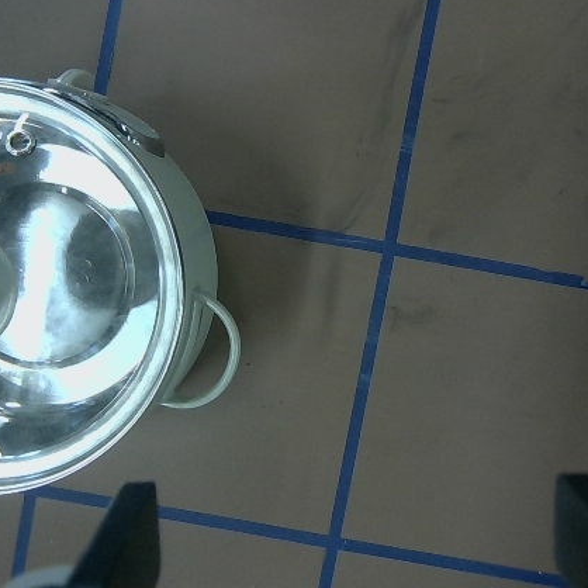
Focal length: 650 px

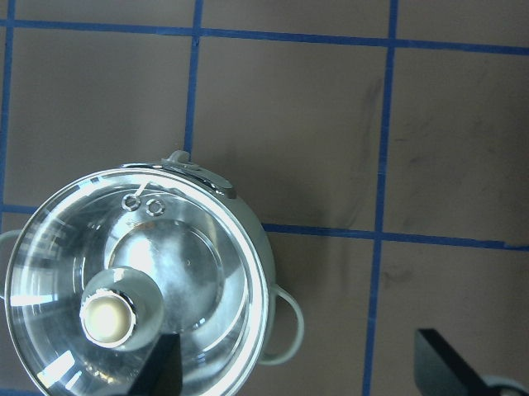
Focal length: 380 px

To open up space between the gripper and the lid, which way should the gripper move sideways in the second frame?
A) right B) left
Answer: A
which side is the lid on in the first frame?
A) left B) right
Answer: A
